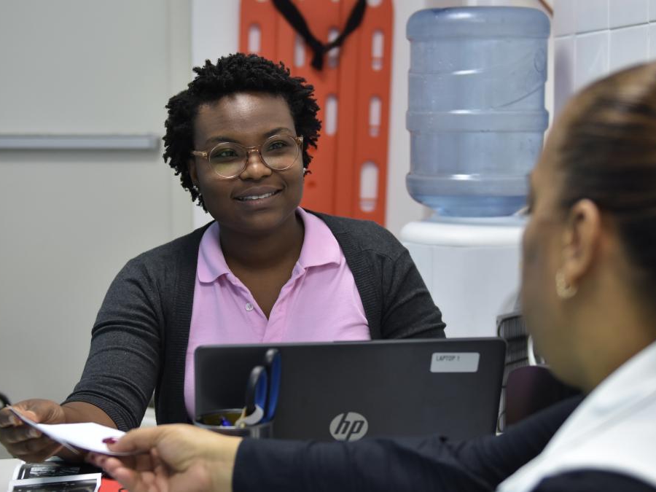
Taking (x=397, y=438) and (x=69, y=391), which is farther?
(x=69, y=391)

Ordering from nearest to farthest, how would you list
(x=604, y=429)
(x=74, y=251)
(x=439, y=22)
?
1. (x=604, y=429)
2. (x=439, y=22)
3. (x=74, y=251)

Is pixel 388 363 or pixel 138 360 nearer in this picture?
pixel 388 363

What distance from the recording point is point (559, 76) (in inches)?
116

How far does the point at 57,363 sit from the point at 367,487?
287 centimetres

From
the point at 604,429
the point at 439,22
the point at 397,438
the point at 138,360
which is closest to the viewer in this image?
the point at 604,429

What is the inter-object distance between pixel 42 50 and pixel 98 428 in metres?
2.64

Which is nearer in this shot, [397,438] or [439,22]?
[397,438]

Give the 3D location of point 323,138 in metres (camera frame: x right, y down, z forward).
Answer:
(-0.01, -0.40, 3.45)

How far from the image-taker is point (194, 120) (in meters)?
1.80

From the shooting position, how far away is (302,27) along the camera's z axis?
130 inches

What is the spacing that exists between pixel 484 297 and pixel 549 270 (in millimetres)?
1790

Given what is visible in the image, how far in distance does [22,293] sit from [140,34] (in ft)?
3.66

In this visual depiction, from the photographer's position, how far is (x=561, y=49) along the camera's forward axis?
9.64 ft

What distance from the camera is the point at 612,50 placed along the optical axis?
2.59 metres

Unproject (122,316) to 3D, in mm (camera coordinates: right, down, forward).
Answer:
(-363, 125, 1647)

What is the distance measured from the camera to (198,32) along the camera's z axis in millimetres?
3411

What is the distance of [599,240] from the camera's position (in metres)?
0.74

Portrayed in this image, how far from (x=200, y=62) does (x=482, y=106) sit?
1086mm

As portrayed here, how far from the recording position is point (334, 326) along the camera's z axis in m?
1.72

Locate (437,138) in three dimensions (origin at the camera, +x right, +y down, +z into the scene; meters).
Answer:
(0.37, -0.37, 3.17)

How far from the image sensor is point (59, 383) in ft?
12.2

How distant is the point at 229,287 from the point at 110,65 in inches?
83.0
